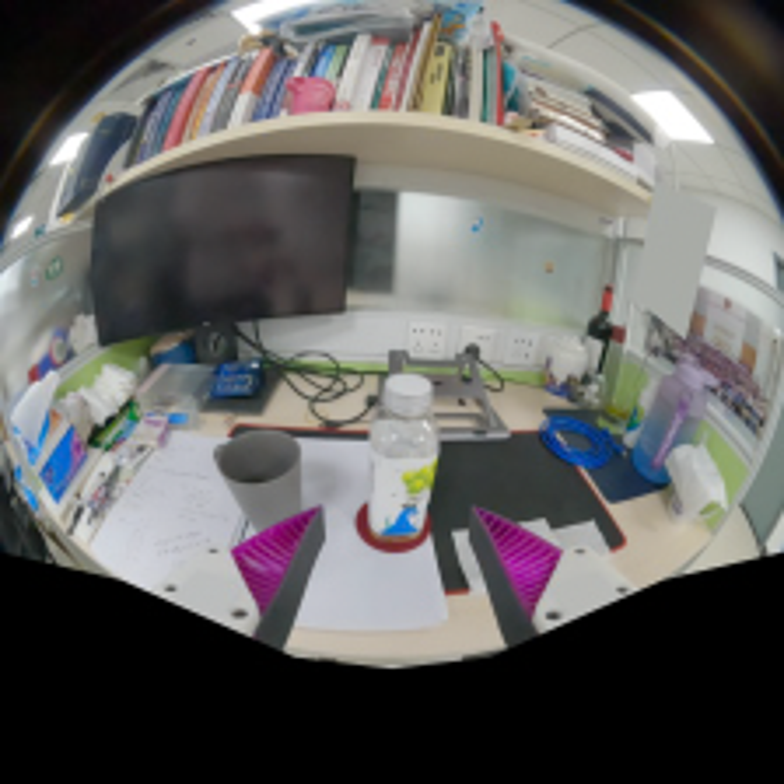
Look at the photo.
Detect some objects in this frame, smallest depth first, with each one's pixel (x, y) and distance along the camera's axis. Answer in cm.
1. clear plastic bottle: [404, 435]; 24.3 cm
2. white paper sheet: [351, 586]; 25.4 cm
3. red round coaster: [369, 537]; 30.9 cm
4. gray cup: [260, 474]; 32.2 cm
5. black desk mat: [617, 481]; 39.4 cm
6. black desk mat: [516, 477]; 41.7 cm
7. black computer monitor: [236, 239]; 43.8 cm
8. blue coiled cable: [607, 449]; 46.3 cm

